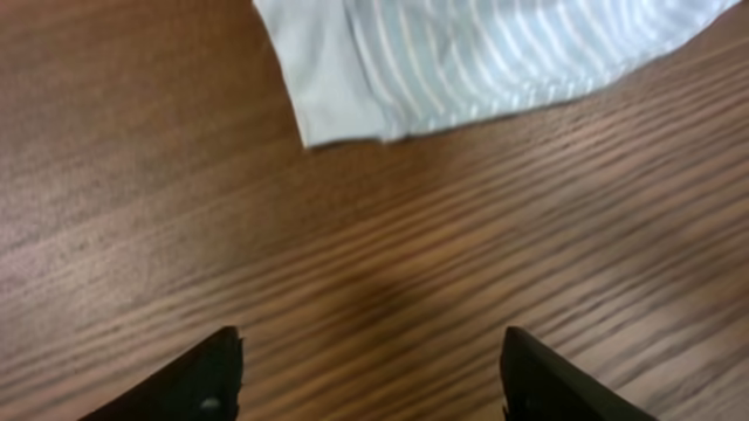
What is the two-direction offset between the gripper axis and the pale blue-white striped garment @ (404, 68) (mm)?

It's 14 millimeters right and 55 millimeters up in the gripper's frame.

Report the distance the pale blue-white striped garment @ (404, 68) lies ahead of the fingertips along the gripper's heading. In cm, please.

Estimated 11.0 centimeters.

